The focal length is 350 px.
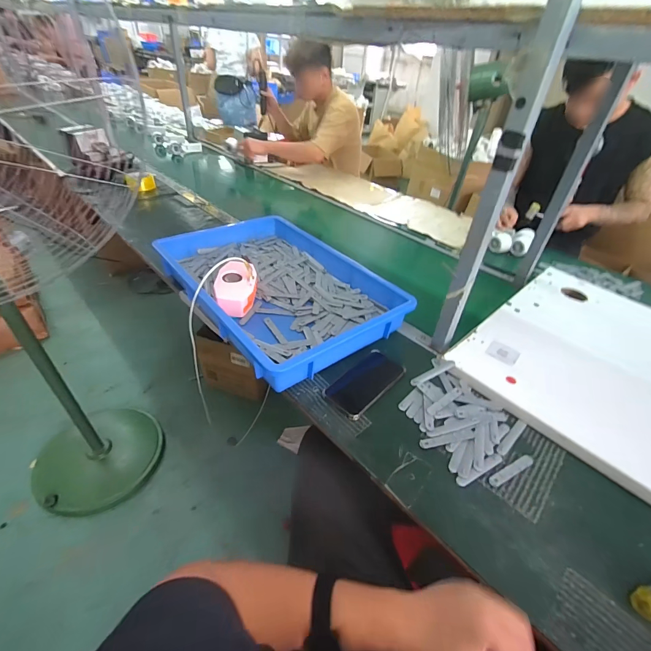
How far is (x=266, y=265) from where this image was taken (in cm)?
89.9

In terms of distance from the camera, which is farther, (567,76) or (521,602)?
(567,76)

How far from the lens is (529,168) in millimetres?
1286

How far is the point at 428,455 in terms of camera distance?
1.786 ft

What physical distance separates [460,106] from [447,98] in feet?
0.410

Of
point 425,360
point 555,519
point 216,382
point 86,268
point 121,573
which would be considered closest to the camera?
point 555,519

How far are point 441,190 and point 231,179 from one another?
1.440 m

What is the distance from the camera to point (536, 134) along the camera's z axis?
1243 mm

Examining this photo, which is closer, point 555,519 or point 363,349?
point 555,519

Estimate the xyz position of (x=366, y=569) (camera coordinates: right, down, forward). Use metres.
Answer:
(0.063, 0.373, 0.528)

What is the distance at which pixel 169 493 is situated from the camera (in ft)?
3.830

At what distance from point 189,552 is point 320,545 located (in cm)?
70.2

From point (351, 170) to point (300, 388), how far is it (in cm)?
149.6

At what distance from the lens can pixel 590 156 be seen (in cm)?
76.2

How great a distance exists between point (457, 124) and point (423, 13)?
135.0cm

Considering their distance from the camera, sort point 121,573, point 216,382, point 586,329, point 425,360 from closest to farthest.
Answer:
point 425,360 → point 586,329 → point 121,573 → point 216,382

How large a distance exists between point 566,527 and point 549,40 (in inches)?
24.69

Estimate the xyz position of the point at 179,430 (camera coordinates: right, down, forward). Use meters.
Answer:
(-0.562, 0.404, 1.330)

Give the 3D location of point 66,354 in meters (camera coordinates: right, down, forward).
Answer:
(-1.206, 0.133, 1.611)

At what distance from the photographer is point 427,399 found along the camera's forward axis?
0.620m

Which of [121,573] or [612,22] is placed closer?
[612,22]

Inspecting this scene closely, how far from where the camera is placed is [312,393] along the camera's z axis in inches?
24.47

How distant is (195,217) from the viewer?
3.975 feet
